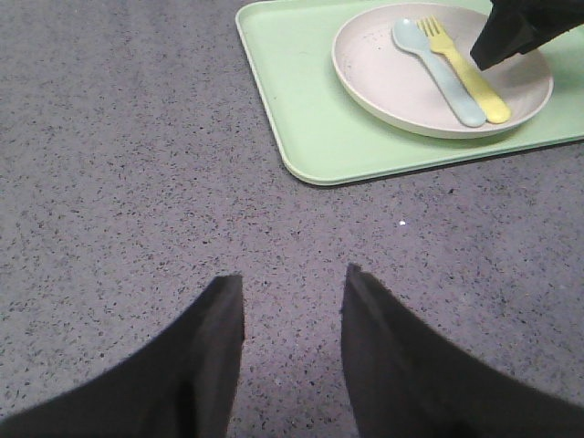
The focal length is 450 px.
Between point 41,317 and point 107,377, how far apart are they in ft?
0.816

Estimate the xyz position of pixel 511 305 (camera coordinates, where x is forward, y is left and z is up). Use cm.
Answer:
(29.4, -14.3, -6.9)

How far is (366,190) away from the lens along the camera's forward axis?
0.351m

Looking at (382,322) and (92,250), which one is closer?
(382,322)

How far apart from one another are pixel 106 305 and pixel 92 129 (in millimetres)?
168

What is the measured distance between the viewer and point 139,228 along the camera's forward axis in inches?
12.67

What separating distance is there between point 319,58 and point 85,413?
43.1 centimetres

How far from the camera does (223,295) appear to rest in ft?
0.337

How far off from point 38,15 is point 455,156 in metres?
0.457

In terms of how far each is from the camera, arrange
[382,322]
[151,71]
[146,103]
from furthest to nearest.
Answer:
[151,71]
[146,103]
[382,322]

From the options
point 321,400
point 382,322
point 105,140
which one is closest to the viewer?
point 382,322

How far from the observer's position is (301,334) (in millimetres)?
277

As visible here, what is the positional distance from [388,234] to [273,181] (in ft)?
0.321

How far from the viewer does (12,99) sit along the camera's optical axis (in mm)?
403

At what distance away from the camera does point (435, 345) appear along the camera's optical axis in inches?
3.12

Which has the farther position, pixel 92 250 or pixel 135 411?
pixel 92 250

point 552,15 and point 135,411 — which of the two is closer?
point 135,411

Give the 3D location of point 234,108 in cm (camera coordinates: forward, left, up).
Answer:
(40.6, 5.3, 8.2)

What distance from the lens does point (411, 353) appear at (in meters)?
0.076

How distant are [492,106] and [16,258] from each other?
1.281 ft

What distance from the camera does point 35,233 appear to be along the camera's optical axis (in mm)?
316

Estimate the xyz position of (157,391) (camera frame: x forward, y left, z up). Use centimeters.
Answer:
(6.5, 2.0, -2.8)

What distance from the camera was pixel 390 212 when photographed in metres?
0.338
